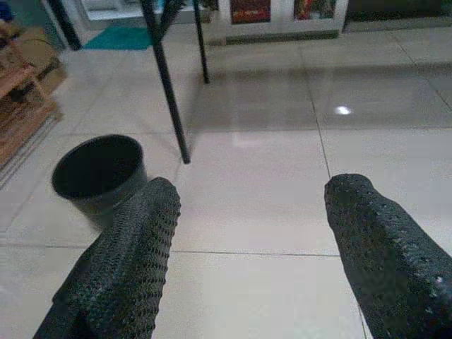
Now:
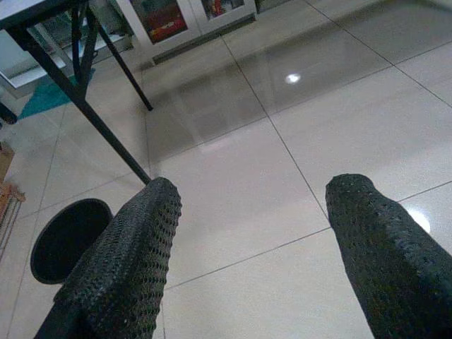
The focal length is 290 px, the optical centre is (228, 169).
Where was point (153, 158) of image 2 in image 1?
[194, 127]
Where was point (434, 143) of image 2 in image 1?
out of view
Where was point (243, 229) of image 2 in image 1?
[256, 224]
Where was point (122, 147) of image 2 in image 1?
[174, 102]
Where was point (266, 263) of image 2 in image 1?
[267, 265]
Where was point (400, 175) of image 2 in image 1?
[431, 233]
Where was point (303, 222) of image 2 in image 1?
[317, 241]
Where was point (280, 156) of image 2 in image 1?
[316, 171]
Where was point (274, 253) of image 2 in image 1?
[278, 258]
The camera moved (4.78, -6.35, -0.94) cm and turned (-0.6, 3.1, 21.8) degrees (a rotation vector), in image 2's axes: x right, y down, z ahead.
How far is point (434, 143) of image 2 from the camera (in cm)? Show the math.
Same point in image 1: out of view, so can't triangulate
Depth ≈ 90.7 cm
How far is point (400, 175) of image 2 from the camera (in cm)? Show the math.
Same point in image 1: (431, 233)
Lens distortion: small
Corrected for the turn = (431, 233) rotated by (0.6, -3.1, -21.8) degrees = (417, 154)
Shift in y = 154 − 175 = -21 px
Pixels from centre = 154 − 169 = -15 px
Depth = (focal length × move down − pixels from centre × move ahead) ÷ shift = (290 × (-6.35) − (-15) × (-0.94)) ÷ (-21) = (-1841.5 − 14.1) ÷ (-21) = -1855.6 ÷ (-21) = 88.4 cm
